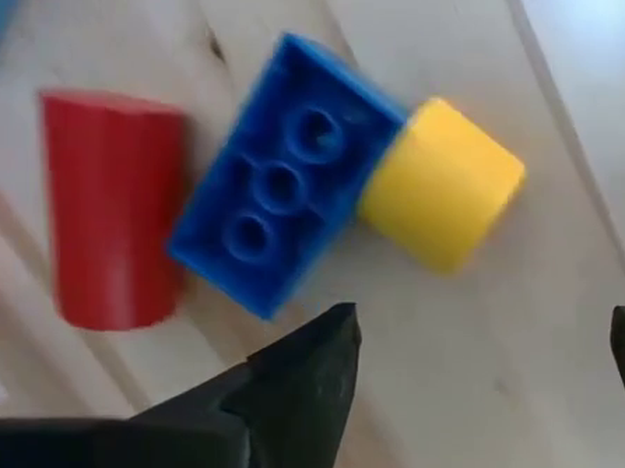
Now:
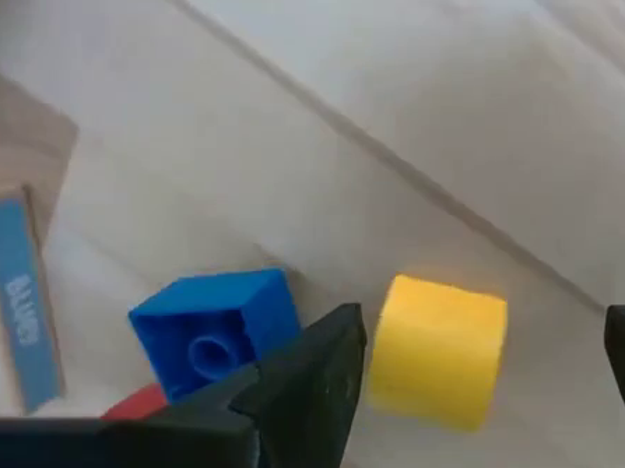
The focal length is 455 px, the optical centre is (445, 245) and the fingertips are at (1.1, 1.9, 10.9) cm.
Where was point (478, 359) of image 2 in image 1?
[479, 205]
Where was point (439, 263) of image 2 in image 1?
[483, 105]
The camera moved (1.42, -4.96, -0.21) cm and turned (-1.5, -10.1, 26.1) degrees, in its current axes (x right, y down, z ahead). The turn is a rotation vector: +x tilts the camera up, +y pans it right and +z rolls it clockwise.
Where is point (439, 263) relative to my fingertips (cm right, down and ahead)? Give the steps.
In image 1: (483, 105)
Lens distortion: small
Corrected for the turn = (483, 105) rotated by (1.5, 10.1, -26.1) degrees = (493, 69)
Parallax in y = 69 - 263 = -194 px
Pixels from centre = 69 - 245 = -176 px
Depth = (focal length × move down - pixels from centre × move ahead) / parallax = (455 × (-4.96) - (-176) × (-0.21)) / (-194) = (-2256.8 - 36.96) / (-194) = -2293.76 / (-194) = 11.8 cm
Right of the camera = (x - centre x) × depth / focal length = (439 - 445) × 11.8 / 455 = -0.2 cm
Down from the camera = (y - centre y) × depth / focal length = (263 - 245) × 11.8 / 455 = 0.5 cm
Offset = (right, down, depth) - fingertips = (-0.2, 0.5, 11.8) - (1.1, 1.9, 10.9) = (-1.3, -1.4, 0.9) cm
If I closed now, would that point be between the fingertips? maybe
